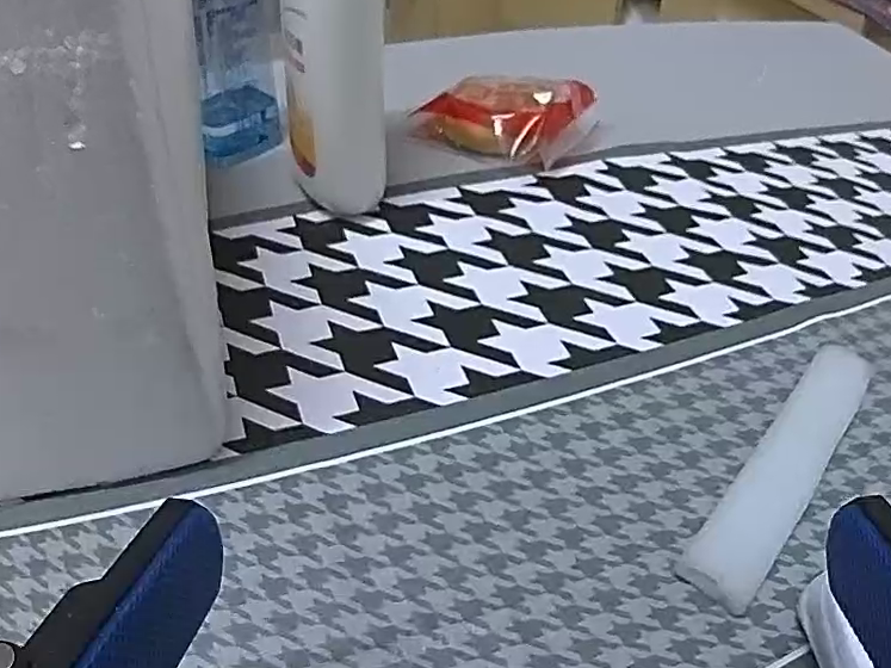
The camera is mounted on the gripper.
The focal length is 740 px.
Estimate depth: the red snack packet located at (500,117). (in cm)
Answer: 32.8 centimetres
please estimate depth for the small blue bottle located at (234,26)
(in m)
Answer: 0.288 metres
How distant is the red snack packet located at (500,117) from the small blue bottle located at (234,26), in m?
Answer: 0.127 metres
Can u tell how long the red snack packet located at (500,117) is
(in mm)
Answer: 85 millimetres
